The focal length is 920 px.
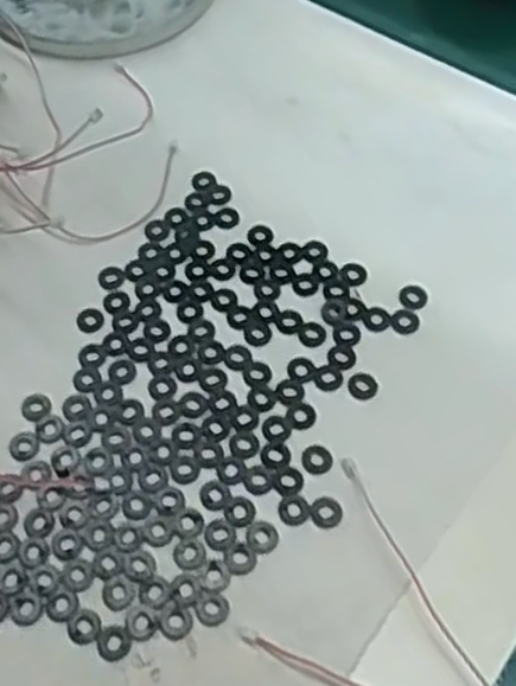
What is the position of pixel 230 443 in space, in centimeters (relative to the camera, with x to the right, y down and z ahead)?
(-1.0, 3.5, 33.4)

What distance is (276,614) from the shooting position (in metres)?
0.306

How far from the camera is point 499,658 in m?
0.301

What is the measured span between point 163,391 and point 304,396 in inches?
2.04

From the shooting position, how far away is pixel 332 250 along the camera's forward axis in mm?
377

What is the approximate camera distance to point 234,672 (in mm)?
297

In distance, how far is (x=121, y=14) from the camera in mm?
447

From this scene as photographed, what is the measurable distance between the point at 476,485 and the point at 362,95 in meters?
0.191

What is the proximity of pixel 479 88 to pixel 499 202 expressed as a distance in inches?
2.57

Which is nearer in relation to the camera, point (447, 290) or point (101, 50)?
point (447, 290)

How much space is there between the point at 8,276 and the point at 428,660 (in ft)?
0.682

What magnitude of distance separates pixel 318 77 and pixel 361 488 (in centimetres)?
20.0

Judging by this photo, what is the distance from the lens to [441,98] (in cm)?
42.1

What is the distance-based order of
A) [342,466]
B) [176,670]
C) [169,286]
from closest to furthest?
1. [176,670]
2. [342,466]
3. [169,286]

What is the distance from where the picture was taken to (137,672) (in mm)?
295

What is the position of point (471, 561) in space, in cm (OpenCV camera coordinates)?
(6.8, 6.9, 31.6)

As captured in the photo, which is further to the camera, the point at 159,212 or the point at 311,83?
the point at 311,83

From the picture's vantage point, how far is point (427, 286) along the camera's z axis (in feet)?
1.211

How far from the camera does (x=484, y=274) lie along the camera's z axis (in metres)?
0.375

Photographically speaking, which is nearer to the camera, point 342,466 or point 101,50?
point 342,466

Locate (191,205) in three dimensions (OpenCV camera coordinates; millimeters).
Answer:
(-28, -59, 387)

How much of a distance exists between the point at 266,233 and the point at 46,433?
0.393 ft

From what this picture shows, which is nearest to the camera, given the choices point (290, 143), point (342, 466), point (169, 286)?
point (342, 466)
